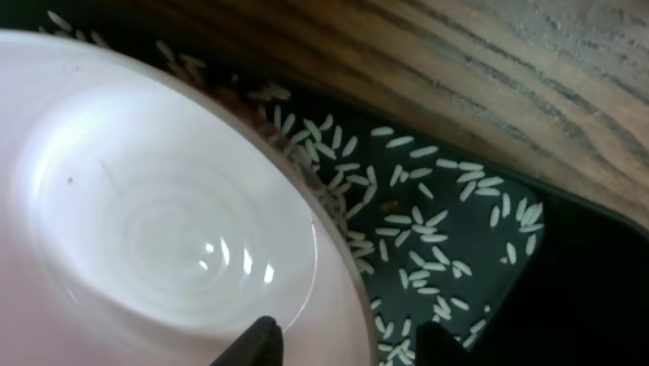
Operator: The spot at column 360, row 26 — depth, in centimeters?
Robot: 10.5 cm
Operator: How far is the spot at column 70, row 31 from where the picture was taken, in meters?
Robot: 0.114 m
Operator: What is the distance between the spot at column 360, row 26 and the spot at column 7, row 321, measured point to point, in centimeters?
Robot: 13.0 cm
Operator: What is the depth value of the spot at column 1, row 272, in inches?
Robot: 5.0 in
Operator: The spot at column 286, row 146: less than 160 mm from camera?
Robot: Yes
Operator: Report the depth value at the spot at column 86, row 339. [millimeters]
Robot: 135 mm
